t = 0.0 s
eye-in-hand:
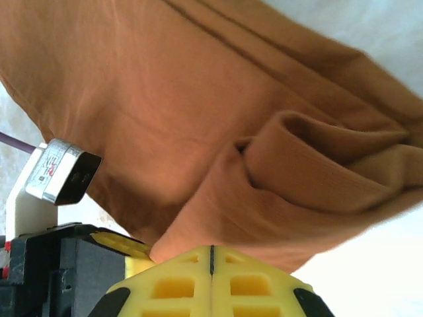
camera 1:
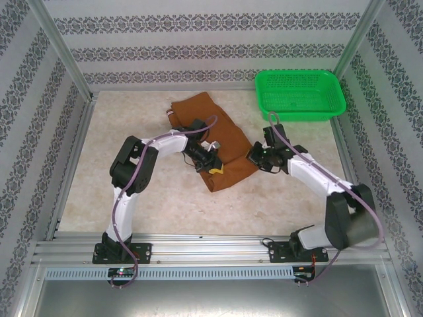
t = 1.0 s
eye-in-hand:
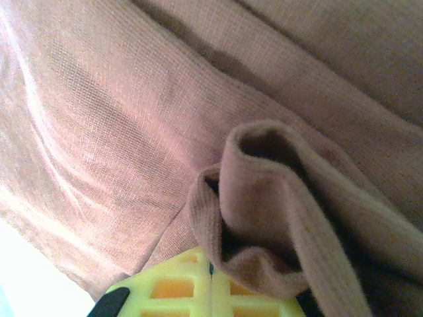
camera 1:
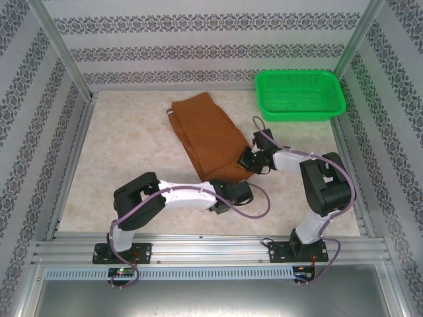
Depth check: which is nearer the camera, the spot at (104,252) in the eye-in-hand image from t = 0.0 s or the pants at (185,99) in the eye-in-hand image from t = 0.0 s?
the spot at (104,252) in the eye-in-hand image from t = 0.0 s
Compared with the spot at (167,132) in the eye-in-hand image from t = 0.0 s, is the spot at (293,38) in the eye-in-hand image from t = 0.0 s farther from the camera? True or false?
false
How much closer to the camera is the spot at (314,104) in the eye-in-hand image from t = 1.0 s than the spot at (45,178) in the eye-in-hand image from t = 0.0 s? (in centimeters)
10.0 centimetres
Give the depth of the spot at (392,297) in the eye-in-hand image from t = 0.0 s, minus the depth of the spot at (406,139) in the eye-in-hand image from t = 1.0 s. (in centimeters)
8.4 centimetres
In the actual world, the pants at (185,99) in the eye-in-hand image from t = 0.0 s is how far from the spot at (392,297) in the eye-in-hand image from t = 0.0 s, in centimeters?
18.4 centimetres
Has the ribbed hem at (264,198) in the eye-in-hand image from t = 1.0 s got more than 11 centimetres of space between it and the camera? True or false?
false
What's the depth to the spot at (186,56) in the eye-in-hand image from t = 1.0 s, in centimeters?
8.7 centimetres
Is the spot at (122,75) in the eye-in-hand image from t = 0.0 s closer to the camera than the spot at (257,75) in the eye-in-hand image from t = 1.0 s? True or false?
false
